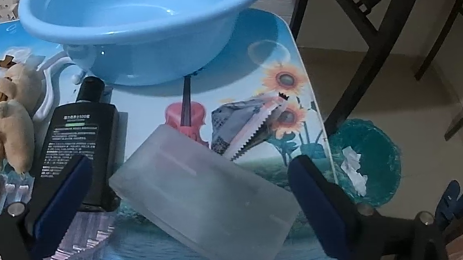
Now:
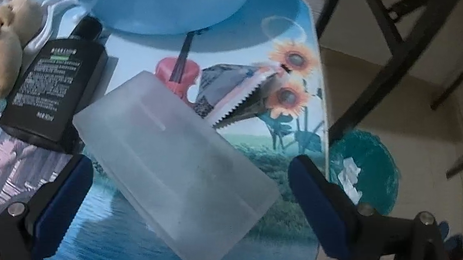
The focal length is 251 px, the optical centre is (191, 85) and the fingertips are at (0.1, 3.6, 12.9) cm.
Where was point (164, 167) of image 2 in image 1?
[204, 206]
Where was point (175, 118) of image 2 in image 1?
[200, 162]
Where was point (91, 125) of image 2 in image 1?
[128, 183]
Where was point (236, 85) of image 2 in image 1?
[246, 122]
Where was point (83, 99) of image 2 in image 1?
[109, 159]
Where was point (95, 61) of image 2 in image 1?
[110, 121]
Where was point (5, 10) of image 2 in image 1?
[6, 83]
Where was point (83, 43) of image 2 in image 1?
[93, 105]
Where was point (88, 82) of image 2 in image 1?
[110, 143]
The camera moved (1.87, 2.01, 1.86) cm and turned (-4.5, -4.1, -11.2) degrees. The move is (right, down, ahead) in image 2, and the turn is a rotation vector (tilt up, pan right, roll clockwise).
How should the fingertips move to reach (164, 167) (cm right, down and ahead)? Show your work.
Match in image 1: (204, 206)
Lens distortion: significant, but it mostly cancels in the depth
Corrected for the turn = (204, 206) rotated by (4.5, 4.1, 11.2) degrees = (200, 185)
Disparity in x = 200 - 164 = 36 px
Pixels from centre = 200 - 191 = 9 px
Depth = (focal length · move right - pixels from centre · move ahead) / disparity = (251 · 1.87 - 9 · 1.86) / 36 = (469.37 - 16.74) / 36 = 452.63 / 36 = 12.6 cm
Right of the camera ≈ -1.4 cm
Down from the camera ≈ 4.3 cm
Offset = (right, down, depth) - fingertips = (-1.4, 4.3, 12.6) - (0.1, 3.6, 12.9) = (-1.5, 0.7, -0.3) cm
Would the fingertips close on that exact spot? yes
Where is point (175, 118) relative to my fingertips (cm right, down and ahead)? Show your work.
Match in image 1: (200, 162)
Lens distortion: small
Corrected for the turn = (200, 162) rotated by (4.5, 4.1, 11.2) degrees = (205, 143)
Disparity in x = 205 - 175 = 30 px
Pixels from centre = 205 - 191 = 14 px
Depth = (focal length · move right - pixels from centre · move ahead) / disparity = (251 · 1.87 - 14 · 1.86) / 30 = (469.37 - 26.04) / 30 = 443.33 / 30 = 14.8 cm
Right of the camera = (x - centre x) · depth / focal length = (175 - 191) · 14.8 / 251 = -0.9 cm
Down from the camera = (y - centre y) · depth / focal length = (118 - 85) · 14.8 / 251 = 1.9 cm
Offset = (right, down, depth) - fingertips = (-0.9, 1.9, 14.8) - (0.1, 3.6, 12.9) = (-1.0, -1.7, 1.9) cm
Would the fingertips close on that exact spot? no
